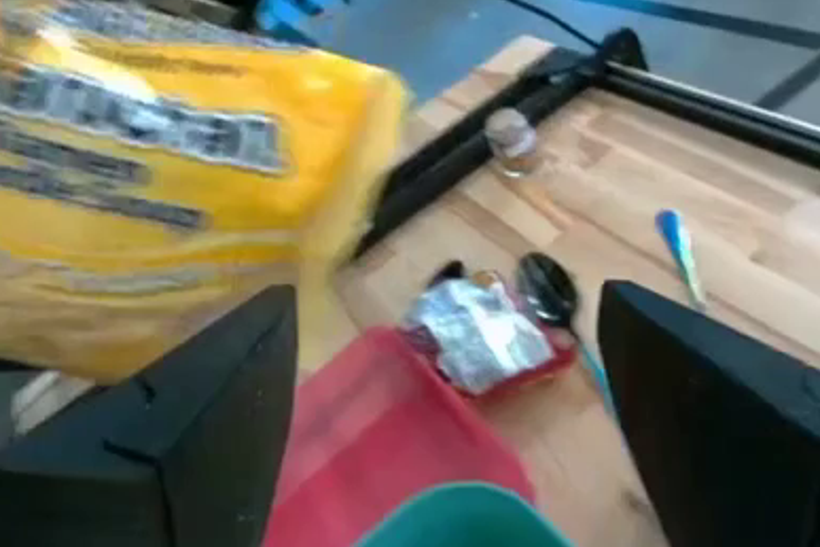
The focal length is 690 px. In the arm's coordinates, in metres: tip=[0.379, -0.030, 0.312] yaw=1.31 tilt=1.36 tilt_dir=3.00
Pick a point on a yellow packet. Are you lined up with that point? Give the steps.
Yellow packet: pixel (130, 174)
Going straight down, the gripper lands: below the picture
Gap right in the picture: about -0.076 m
Gap up in the picture: about 0.069 m
Picture right, in the arm's axes = (cos(yaw), sin(yaw)) = (cos(1.31), sin(1.31)) = (0.258, 0.966)
Picture up, in the arm's axes = (-sin(yaw), cos(yaw)) = (-0.966, 0.258)
Move = gap right * picture right + gap up * picture up = -0.076 * (0.258, 0.966) + 0.069 * (-0.966, 0.258) = (-0.086, -0.056) m
Goal = tip + move = (0.379, -0.030) + (-0.086, -0.056) = (0.293, -0.086) m
Length of the move = sqrt((-0.086)^2 + (-0.056)^2) = 0.103 m
Lined up (within 0.02 m)? 0.103 >= 0.02, so no
